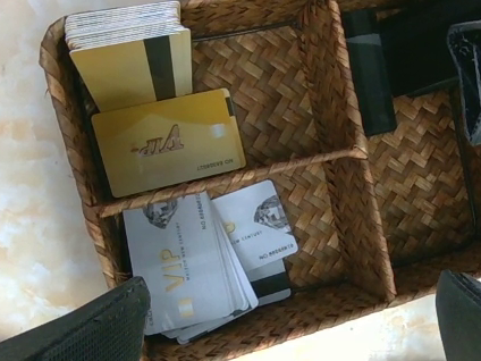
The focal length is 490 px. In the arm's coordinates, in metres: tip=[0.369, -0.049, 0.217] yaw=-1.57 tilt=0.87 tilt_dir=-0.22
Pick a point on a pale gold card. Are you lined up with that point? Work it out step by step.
Pale gold card: at (169, 142)
Going straight down, the gripper lands at: (232, 246)
Gap right in the image ≈ -0.039 m
Gap up in the image ≈ 0.067 m
Image right, in the arm's axes = (cos(yaw), sin(yaw)) = (cos(-1.57), sin(-1.57)) = (0.001, -1.000)
Image up, in the arm's axes = (-sin(yaw), cos(yaw)) = (1.000, 0.001)
Move = gap right × image right + gap up × image up = -0.039 × (0.001, -1.000) + 0.067 × (1.000, 0.001) = (0.067, 0.039) m
Target = tip + move = (0.369, -0.049) + (0.067, 0.039) = (0.436, -0.010) m
Length of the move = √(0.067² + 0.039²) = 0.078 m
Lined up (within 0.02 m)? 0.078 ≥ 0.02, so no
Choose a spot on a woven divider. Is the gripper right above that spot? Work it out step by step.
Woven divider: at (410, 204)
Going straight down, the gripper lands at: (232, 246)
Gap right in the image ≈ 0.137 m
Gap up in the image ≈ 0.027 m
Image right, in the arm's axes = (cos(yaw), sin(yaw)) = (cos(-1.57), sin(-1.57)) = (0.001, -1.000)
Image up, in the arm's axes = (-sin(yaw), cos(yaw)) = (1.000, 0.001)
Move = gap right × image right + gap up × image up = 0.137 × (0.001, -1.000) + 0.027 × (1.000, 0.001) = (0.027, -0.137) m
Target = tip + move = (0.369, -0.049) + (0.027, -0.137) = (0.396, -0.186) m
Length of the move = √(0.027² + (-0.137)²) = 0.140 m
Lined up (within 0.02 m)? 0.140 ≥ 0.02, so no
